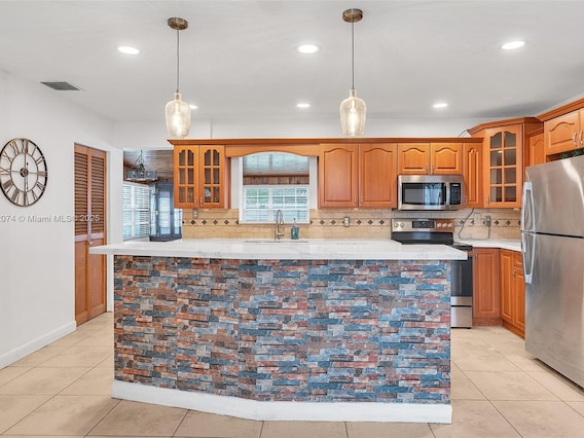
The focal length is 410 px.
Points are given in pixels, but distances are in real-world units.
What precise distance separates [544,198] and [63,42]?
392 centimetres

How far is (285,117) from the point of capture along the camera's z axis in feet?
17.4

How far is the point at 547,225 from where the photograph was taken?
334 cm

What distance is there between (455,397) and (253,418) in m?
1.44

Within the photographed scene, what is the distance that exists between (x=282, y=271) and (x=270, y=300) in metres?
0.19

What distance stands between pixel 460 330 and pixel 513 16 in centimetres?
328

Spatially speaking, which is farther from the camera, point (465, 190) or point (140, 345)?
point (465, 190)

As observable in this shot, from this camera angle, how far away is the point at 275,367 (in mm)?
2619

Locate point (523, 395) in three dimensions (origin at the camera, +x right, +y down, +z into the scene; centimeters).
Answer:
(167, 127, 296)

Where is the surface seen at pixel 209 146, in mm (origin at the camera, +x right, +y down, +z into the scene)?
(-1040, -911, 5224)

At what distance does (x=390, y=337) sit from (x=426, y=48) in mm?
2128

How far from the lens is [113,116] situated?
5.24 metres

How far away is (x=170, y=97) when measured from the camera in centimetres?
438

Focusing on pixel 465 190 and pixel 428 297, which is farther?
pixel 465 190

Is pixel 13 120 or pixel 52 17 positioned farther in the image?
pixel 13 120

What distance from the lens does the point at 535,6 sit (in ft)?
8.12

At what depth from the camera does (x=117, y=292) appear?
2924 millimetres

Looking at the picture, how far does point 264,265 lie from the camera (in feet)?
8.61

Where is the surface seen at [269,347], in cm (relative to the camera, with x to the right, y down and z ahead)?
(-14, 81, 262)

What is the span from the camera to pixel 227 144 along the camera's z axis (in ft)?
17.0

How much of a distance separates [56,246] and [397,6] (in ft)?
12.8

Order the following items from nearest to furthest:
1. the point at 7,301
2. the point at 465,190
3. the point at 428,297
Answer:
the point at 428,297, the point at 7,301, the point at 465,190

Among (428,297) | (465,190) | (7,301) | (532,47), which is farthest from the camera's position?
(465,190)
